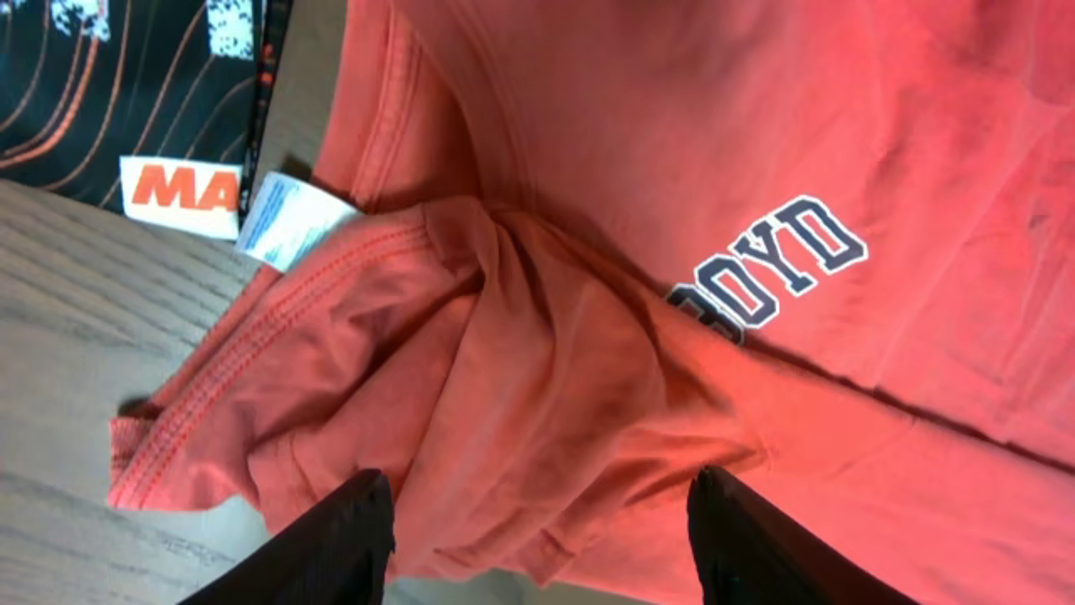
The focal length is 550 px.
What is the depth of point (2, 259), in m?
0.171
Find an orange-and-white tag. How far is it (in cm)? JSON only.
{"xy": [180, 192], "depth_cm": 16.7}
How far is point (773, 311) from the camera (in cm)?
24.4
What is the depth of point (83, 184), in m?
0.156
